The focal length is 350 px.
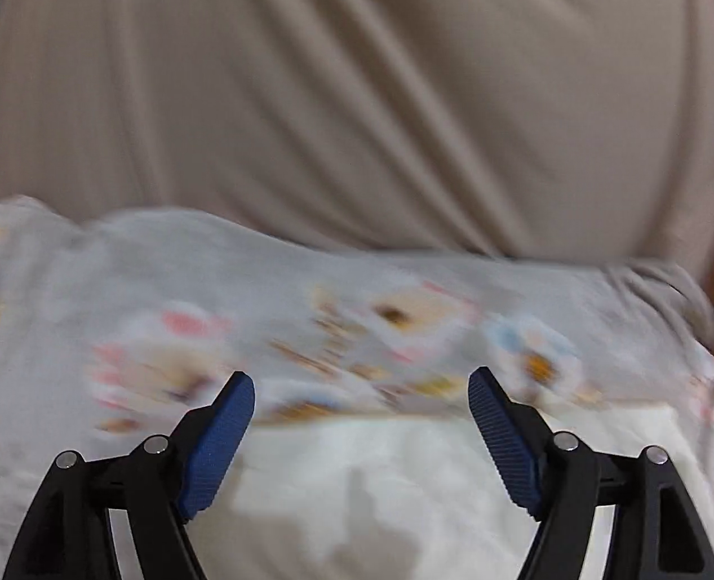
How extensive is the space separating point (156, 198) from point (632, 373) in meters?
0.837

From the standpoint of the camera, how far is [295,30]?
33.2cm

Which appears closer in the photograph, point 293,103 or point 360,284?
point 293,103

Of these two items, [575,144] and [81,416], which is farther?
[575,144]

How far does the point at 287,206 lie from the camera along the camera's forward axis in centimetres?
51.3

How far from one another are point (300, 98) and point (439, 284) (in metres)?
0.340

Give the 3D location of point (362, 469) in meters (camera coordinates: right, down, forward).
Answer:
(0.005, 0.160, 0.279)

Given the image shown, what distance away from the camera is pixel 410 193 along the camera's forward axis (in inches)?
19.58

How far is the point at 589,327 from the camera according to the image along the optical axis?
0.504 meters

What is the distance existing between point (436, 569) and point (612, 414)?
344mm

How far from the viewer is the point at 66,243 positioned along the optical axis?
439 mm

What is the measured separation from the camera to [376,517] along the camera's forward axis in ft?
0.781

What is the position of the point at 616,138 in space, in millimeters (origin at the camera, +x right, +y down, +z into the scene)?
(453, -259, 434)

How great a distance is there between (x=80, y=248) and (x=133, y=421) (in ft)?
1.098

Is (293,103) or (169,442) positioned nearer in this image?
(169,442)

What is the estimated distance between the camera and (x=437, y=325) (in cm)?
45.3

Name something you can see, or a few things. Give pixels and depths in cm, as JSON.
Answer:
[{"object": "fleecy floral blanket", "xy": [79, 319], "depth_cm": 35.3}, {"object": "cream quilted jacket", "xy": [389, 505], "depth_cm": 25.0}, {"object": "draped beige curtain", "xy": [332, 82], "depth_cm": 38.1}]

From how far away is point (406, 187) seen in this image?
49.2 centimetres
